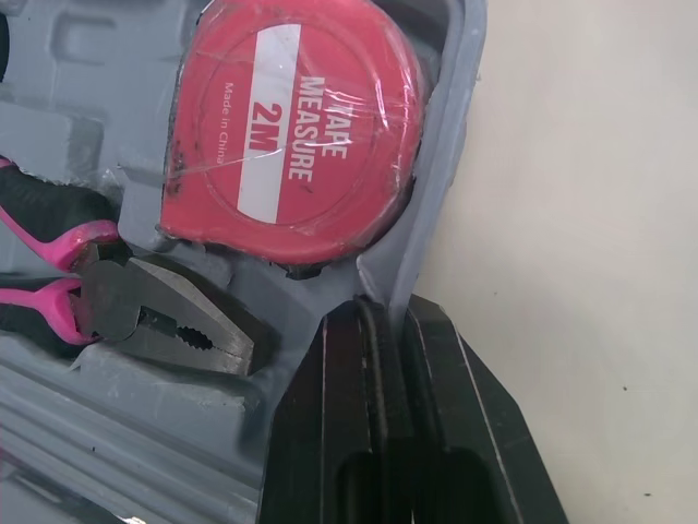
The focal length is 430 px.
how much further back is the spot at (46, 284) compared to the spot at (233, 426)
=> The range offset of the spot at (46, 284) beyond the spot at (233, 426) is 2.9 centimeters.
Need the closer of the spot at (661, 163) and the spot at (99, 150) to the camera.
=> Checking the spot at (661, 163) against the spot at (99, 150), the one with less depth is the spot at (661, 163).
In the actual world, the spot at (385, 110) is how far from the spot at (608, 386)?
=> The distance separating the spot at (385, 110) and the spot at (608, 386) is roughly 7.8 centimeters.
What's the range from the camera to the spot at (539, 32)?
=> From where the picture was taken, the spot at (539, 32) is about 10.3 centimeters away.
Distance, the spot at (99, 150) to the spot at (46, 284)?
=> From the spot at (99, 150) to the spot at (46, 284) it is 4.4 centimeters.
